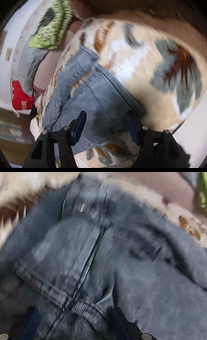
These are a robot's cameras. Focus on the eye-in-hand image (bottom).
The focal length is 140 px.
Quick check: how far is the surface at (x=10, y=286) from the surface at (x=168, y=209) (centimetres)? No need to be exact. I'd say 50 centimetres.
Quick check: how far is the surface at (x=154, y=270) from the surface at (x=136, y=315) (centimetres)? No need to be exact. I'd say 6 centimetres.
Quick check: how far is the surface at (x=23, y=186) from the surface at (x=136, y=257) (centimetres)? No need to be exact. I'd say 19 centimetres.
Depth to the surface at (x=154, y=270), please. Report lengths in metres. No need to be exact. Roughly 0.16 metres from the viewpoint.
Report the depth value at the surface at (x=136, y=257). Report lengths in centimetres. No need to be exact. It's about 16 centimetres away.
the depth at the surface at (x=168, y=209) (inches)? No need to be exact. It's roughly 17 inches from the lens.
